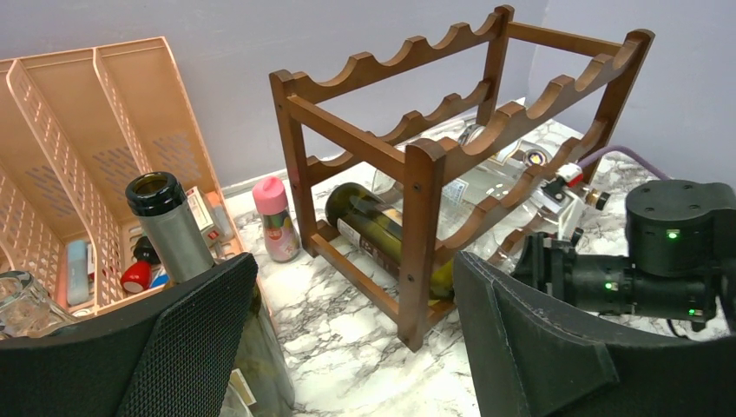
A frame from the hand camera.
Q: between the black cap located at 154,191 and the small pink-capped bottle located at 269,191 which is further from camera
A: the small pink-capped bottle
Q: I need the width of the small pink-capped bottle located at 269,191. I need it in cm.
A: 3.6 centimetres
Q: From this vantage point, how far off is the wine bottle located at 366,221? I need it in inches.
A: 19.0 inches
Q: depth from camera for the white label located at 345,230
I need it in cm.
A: 50.4 centimetres
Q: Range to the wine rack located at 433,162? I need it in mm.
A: 266 millimetres
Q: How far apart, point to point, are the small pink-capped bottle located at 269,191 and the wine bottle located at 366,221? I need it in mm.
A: 129 millimetres
